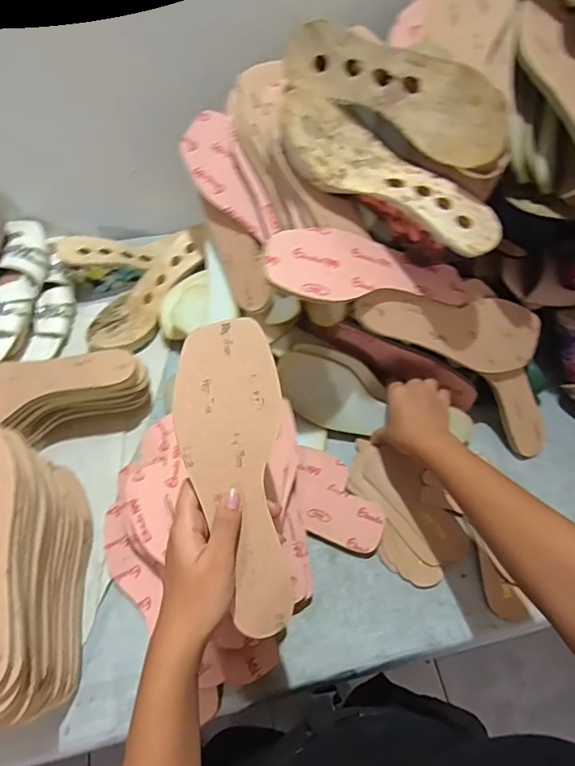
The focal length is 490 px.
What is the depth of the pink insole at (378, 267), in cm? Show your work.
Edges: (264, 267), (464, 282)
Actual span ≈ 21.0 cm
Span in the image = √((464 - 264)² + (282 - 267)²) = 201 px
Distance from the camera = focal length · actual span / span in the image = 490 · 21.0 / 201 = 51.2 cm
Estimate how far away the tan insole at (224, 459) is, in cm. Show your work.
Edges: (226, 320), (245, 636)
Actual span ≈ 24.4 cm
Span in the image = √((245 - 226)² + (636 - 320)²) = 317 px
Distance from the camera = focal length · actual span / span in the image = 490 · 24.4 / 317 = 37.7 cm
